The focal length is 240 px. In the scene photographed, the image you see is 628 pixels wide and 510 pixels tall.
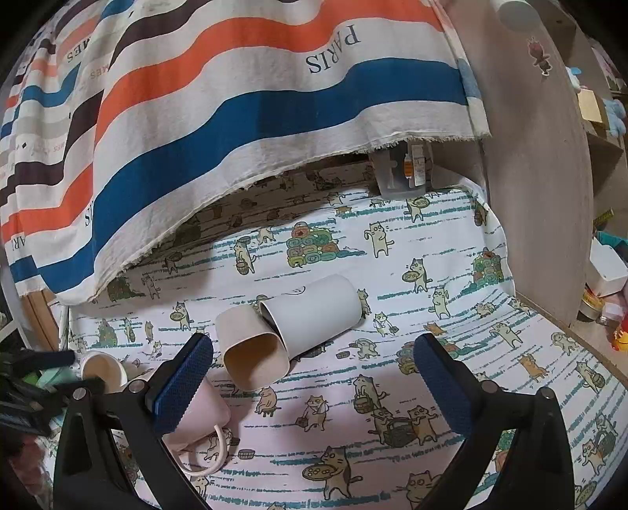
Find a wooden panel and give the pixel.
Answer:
(542, 176)

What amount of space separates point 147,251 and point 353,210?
28.3 centimetres

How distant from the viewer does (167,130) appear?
24.4 centimetres

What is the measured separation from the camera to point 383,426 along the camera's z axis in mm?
169

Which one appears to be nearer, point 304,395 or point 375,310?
point 304,395

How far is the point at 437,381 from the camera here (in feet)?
0.261

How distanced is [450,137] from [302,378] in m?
0.353

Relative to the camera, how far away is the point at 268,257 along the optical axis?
13.68 inches

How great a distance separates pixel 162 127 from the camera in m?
0.237

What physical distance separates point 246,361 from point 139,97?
385 millimetres

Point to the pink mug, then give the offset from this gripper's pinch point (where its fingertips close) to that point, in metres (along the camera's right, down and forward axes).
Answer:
[200,416], offset (-0.100, 0.096, 0.034)

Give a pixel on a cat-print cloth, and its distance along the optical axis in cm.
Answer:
[412, 282], 34.1 cm

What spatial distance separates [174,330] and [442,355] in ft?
1.393

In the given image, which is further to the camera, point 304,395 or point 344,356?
point 344,356

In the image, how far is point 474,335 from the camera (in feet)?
0.779

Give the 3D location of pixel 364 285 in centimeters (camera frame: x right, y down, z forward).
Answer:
(7.5, 3.1, 35.1)

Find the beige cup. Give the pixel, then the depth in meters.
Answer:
[251, 349], 0.297 meters

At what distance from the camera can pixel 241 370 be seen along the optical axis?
10.42 inches

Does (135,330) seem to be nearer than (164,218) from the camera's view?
No

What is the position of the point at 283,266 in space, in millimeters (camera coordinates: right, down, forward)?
(-45, 3, 351)

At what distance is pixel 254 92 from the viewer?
0.743 ft

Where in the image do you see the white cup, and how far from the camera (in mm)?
(314, 310), 273 mm
